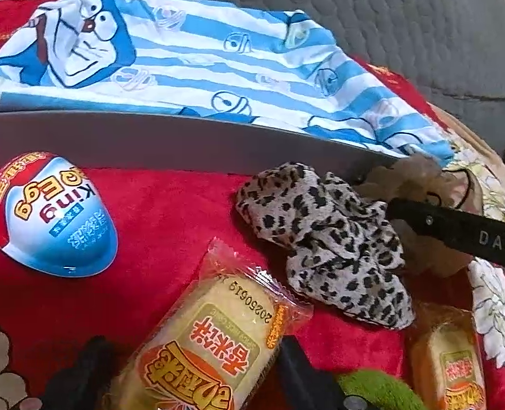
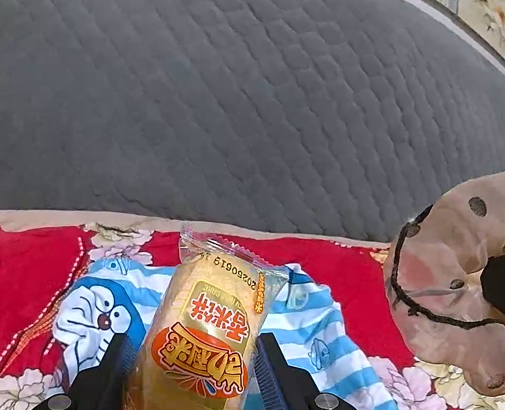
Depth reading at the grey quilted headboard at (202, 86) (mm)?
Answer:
I'd say 525mm.
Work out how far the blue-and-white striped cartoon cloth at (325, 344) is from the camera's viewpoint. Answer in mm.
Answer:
Approximately 336mm.
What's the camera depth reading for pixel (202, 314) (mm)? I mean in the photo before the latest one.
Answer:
Close to 98mm.
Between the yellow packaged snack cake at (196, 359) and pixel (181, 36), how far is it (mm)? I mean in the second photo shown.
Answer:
About 532mm, straight-line.
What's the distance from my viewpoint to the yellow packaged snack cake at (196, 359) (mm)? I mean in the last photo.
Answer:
91mm from the camera.
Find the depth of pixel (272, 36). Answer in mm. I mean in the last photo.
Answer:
The camera is 524mm from pixel (272, 36).
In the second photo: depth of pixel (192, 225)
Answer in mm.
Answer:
Depth: 576mm.
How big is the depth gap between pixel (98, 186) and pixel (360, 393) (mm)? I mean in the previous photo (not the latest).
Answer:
48mm, approximately.
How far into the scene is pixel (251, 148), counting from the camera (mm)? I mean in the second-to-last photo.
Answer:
I'd say 184mm.
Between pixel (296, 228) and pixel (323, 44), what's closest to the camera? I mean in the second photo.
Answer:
Pixel (323, 44), by the look of it.
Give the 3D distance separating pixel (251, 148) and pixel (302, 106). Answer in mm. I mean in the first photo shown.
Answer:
Estimated: 131mm.
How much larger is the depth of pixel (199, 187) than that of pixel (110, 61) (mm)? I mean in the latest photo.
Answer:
That's about 119mm.
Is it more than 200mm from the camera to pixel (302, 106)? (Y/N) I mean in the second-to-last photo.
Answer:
Y
